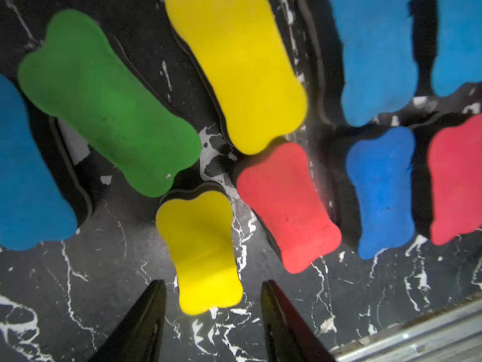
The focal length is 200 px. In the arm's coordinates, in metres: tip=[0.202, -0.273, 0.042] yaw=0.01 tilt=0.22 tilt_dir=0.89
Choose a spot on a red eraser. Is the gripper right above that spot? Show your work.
Red eraser: pixel (274, 185)
Going straight down, the gripper lands at: (211, 266)
Offset right in the picture ≈ 0.031 m
Offset up in the picture ≈ 0.043 m
Picture right, in the arm's axes = (cos(yaw), sin(yaw)) = (cos(0.01), sin(0.01)) = (1.000, 0.010)
Picture up, in the arm's axes = (-sin(yaw), cos(yaw)) = (-0.010, 1.000)
Move = offset right × picture right + offset up × picture up = 0.031 × (1.000, 0.010) + 0.043 × (-0.010, 1.000) = (0.031, 0.043) m
Target = tip + move = (0.202, -0.273) + (0.031, 0.043) = (0.233, -0.230) m
Distance to move = √(0.031² + 0.043²) = 0.053 m
Lined up (within 0.02 m)? 0.053 ≥ 0.02, so no
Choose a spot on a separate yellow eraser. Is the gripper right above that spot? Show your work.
Separate yellow eraser: pixel (228, 30)
Going straight down, the gripper lands at: (211, 266)
Offset right in the picture ≈ 0.007 m
Offset up in the picture ≈ 0.104 m
Picture right, in the arm's axes = (cos(yaw), sin(yaw)) = (cos(0.01), sin(0.01)) = (1.000, 0.010)
Picture up, in the arm's axes = (-sin(yaw), cos(yaw)) = (-0.010, 1.000)
Move = offset right × picture right + offset up × picture up = 0.007 × (1.000, 0.010) + 0.104 × (-0.010, 1.000) = (0.006, 0.104) m
Target = tip + move = (0.202, -0.273) + (0.006, 0.104) = (0.208, -0.169) m
Distance to move = √(0.006² + 0.104²) = 0.104 m
Lined up (within 0.02 m)? 0.104 ≥ 0.02, so no
